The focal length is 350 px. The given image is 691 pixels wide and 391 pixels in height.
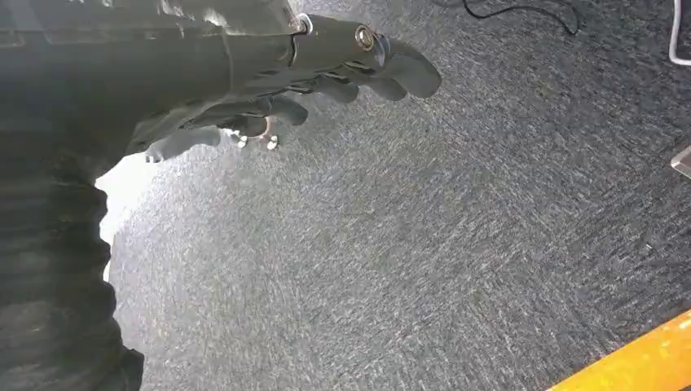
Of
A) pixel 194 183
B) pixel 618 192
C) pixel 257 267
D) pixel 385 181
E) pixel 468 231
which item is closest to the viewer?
pixel 618 192

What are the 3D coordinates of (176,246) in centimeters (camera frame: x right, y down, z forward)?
(-67.8, 19.0, 134.5)

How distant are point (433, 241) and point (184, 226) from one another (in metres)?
1.068

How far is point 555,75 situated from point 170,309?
1.314 meters

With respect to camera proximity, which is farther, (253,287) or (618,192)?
(253,287)

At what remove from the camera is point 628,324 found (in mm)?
437

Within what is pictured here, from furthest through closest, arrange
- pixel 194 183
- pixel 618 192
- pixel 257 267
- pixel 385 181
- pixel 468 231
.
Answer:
1. pixel 194 183
2. pixel 257 267
3. pixel 385 181
4. pixel 468 231
5. pixel 618 192

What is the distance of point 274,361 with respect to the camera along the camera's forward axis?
2.711ft

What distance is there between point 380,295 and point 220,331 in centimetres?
56.2

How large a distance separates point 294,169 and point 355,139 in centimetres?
22.5

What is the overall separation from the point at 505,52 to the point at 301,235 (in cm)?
62.1

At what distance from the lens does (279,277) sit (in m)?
0.904

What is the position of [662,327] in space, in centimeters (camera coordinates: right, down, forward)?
(37.3, 15.6, 41.3)

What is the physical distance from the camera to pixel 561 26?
0.634 metres

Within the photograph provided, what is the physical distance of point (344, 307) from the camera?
2.433ft

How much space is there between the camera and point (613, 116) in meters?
0.526

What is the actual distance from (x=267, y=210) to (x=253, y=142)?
31.1 cm

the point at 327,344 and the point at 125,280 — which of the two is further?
the point at 125,280

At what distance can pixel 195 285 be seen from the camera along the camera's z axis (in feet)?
3.807

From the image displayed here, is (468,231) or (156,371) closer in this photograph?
(468,231)

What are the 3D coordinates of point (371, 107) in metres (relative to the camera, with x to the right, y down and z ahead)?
(0.050, -0.230, 0.890)

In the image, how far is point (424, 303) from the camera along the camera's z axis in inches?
24.73

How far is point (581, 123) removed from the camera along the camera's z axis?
0.552m
